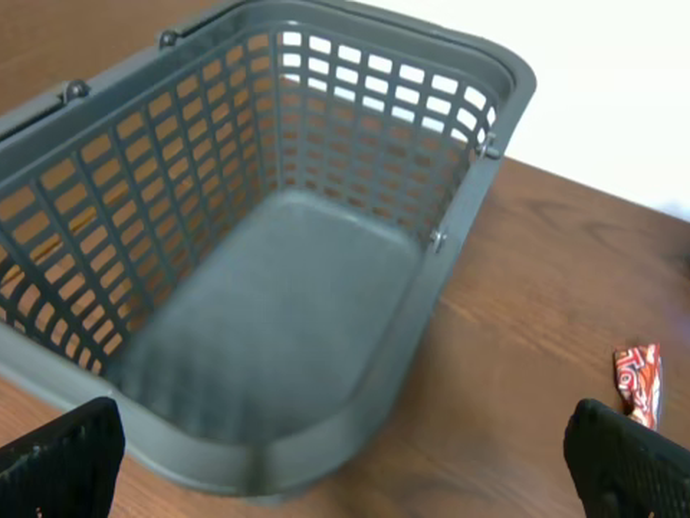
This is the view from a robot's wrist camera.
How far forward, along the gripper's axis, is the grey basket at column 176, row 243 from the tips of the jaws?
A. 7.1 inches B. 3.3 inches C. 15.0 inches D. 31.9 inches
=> C
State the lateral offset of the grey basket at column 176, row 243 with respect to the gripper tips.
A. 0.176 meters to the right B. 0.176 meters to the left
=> B
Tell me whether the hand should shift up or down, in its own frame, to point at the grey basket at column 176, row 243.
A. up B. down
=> B
